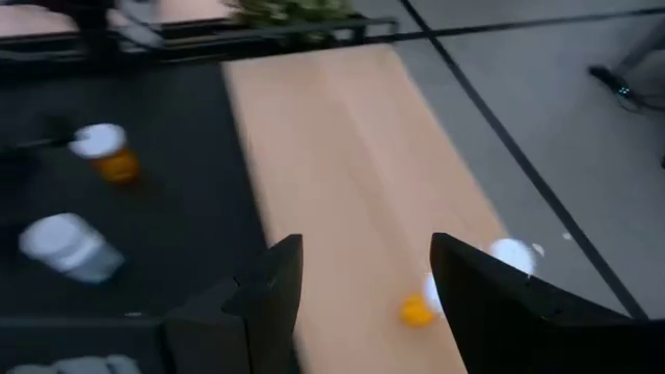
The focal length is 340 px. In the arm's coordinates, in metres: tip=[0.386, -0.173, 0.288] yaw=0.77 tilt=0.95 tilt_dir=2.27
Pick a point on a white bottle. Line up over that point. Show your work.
White bottle: at (60, 242)
Going straight down, the gripper lands at: (326, 332)
Gap right in the picture ≈ -0.240 m
Gap up in the picture ≈ 0.080 m
Picture right, in the arm's axes = (cos(yaw), sin(yaw)) = (cos(0.77), sin(0.77)) = (0.718, 0.696)
Picture up, in the arm's axes = (-sin(yaw), cos(yaw)) = (-0.696, 0.718)
Move = gap right × picture right + gap up × picture up = -0.240 × (0.718, 0.696) + 0.080 × (-0.696, 0.718) = (-0.228, -0.110) m
New position = tip + move = (0.386, -0.173) + (-0.228, -0.110) = (0.158, -0.283) m
Length of the move = √((-0.228)² + (-0.110)²) = 0.253 m
Lined up already (within 0.02 m)? 0.253 ≥ 0.02, so no
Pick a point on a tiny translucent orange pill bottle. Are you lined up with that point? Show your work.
Tiny translucent orange pill bottle: at (98, 145)
Going straight down, the gripper lands at: (326, 332)
Gap right in the picture ≈ -0.258 m
Gap up in the picture ≈ 0.203 m
Picture right, in the arm's axes = (cos(yaw), sin(yaw)) = (cos(0.77), sin(0.77)) = (0.718, 0.696)
Picture up, in the arm's axes = (-sin(yaw), cos(yaw)) = (-0.696, 0.718)
Move = gap right × picture right + gap up × picture up = -0.258 × (0.718, 0.696) + 0.203 × (-0.696, 0.718) = (-0.327, -0.034) m
New position = tip + move = (0.386, -0.173) + (-0.327, -0.034) = (0.059, -0.207) m
Length of the move = √((-0.327)² + (-0.034)²) = 0.329 m
Lined up (within 0.02 m)? 0.329 ≥ 0.02, so no
